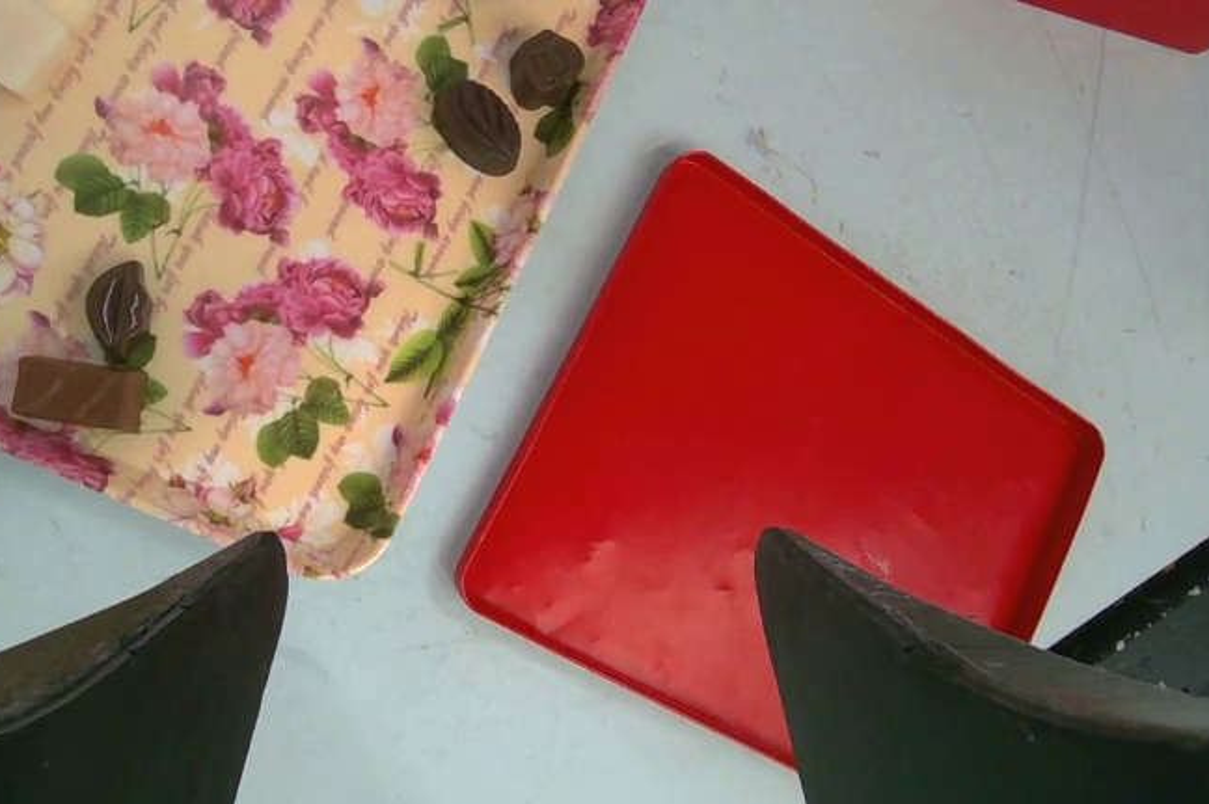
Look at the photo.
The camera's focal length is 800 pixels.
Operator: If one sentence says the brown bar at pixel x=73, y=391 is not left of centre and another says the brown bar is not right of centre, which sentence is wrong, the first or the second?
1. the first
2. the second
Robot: 1. the first
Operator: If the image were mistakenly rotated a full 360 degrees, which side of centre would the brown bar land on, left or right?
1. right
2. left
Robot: 2. left
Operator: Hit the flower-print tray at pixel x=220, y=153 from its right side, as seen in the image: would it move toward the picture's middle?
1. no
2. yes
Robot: 1. no
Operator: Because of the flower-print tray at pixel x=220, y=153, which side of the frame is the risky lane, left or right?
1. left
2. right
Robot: 1. left
